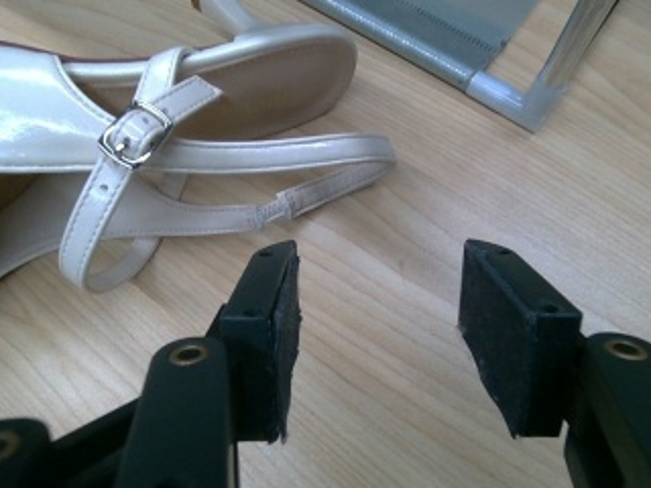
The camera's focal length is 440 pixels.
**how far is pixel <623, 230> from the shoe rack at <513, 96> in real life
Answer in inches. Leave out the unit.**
2.8

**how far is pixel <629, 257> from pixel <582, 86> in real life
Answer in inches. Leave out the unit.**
3.2

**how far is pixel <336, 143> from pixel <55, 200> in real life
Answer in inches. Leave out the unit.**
4.8

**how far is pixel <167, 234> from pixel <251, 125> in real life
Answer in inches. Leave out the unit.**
2.1

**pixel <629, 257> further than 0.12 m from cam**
Yes

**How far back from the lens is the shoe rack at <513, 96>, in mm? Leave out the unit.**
185

